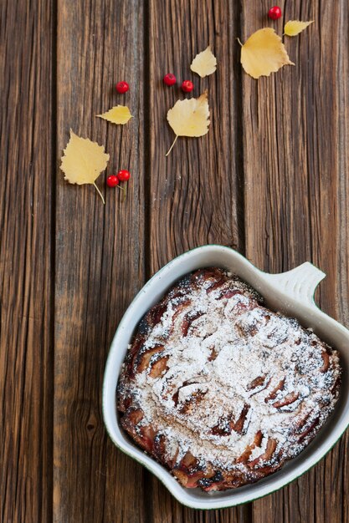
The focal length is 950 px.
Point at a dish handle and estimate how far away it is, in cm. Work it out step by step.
Location: (299, 281)
Endpoints: (267, 281), (319, 282)
Size in the image = sqrt((319 - 267)^2 + (282 - 281)^2) = 52 px
Physical size: about 3.9 cm
Depth = focal length * physical size / size in the image = 950 * 3.9 / 52 = 71.2 cm
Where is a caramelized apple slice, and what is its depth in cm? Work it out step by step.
Location: (265, 454)
Endpoints: (251, 468), (276, 441)
Size in the image = sqrt((276 - 251)^2 + (468 - 441)^2) = 37 px
Physical size: about 2.7 cm
Depth = focal length * physical size / size in the image = 950 * 2.7 / 37 = 69.3 cm
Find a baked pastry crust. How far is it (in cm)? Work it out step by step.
Location: (224, 383)
Endpoints: (129, 347), (325, 420)
Size in the image = sqrt((325 - 129)^2 + (420 - 347)^2) = 209 px
Physical size: about 15.4 cm
Depth = focal length * physical size / size in the image = 950 * 15.4 / 209 = 70.0 cm
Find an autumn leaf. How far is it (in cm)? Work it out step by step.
Location: (83, 161)
Endpoints: (70, 129), (103, 202)
Size in the image = sqrt((103 - 70)^2 + (202 - 129)^2) = 80 px
Physical size: about 6.7 cm
Depth = focal length * physical size / size in the image = 950 * 6.7 / 80 = 79.6 cm
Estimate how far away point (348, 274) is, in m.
0.793
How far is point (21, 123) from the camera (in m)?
0.802
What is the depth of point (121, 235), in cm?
79.2
